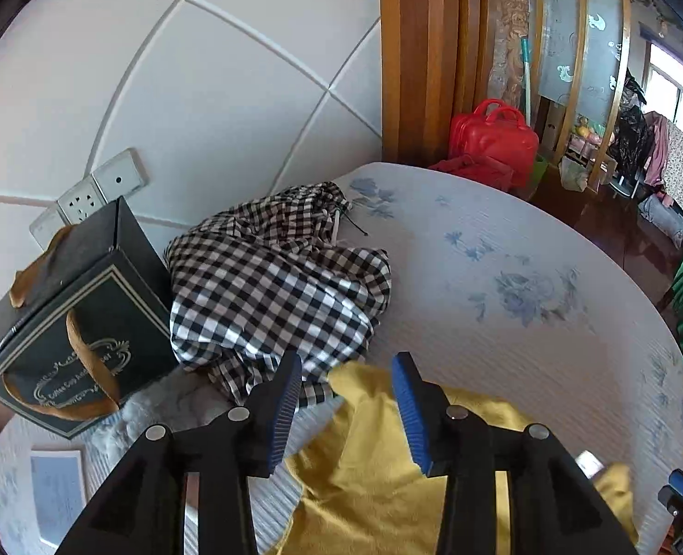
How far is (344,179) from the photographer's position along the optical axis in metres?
0.53

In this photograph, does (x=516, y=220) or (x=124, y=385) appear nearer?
(x=124, y=385)

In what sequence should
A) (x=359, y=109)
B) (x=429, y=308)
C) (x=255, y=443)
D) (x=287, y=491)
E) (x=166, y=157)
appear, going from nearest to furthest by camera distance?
1. (x=255, y=443)
2. (x=287, y=491)
3. (x=429, y=308)
4. (x=166, y=157)
5. (x=359, y=109)

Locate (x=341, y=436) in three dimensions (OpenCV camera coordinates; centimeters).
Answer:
(0.0, 14.6, 23.4)

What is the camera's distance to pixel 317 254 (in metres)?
0.34

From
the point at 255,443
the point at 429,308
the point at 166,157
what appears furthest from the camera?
the point at 166,157

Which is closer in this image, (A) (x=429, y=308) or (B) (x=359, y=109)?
(A) (x=429, y=308)

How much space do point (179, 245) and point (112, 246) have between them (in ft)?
0.45

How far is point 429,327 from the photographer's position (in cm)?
31.4

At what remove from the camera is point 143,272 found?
0.21 metres

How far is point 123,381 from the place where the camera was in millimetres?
223

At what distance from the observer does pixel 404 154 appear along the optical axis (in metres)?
0.74

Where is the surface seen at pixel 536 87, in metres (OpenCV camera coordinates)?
(0.915, -0.914, 0.887)

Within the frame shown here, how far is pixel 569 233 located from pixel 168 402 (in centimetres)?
65.3

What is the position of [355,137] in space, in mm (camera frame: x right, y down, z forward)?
(38, -394, 737)

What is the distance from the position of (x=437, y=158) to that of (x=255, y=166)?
535 millimetres

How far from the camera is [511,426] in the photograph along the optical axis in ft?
0.67

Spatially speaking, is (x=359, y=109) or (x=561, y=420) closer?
(x=561, y=420)

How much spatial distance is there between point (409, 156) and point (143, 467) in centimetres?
85.5

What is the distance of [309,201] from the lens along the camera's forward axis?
1.266 feet

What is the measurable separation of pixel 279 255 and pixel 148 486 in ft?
0.87

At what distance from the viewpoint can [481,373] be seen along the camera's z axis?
0.27 metres

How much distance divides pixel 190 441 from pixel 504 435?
0.09 metres
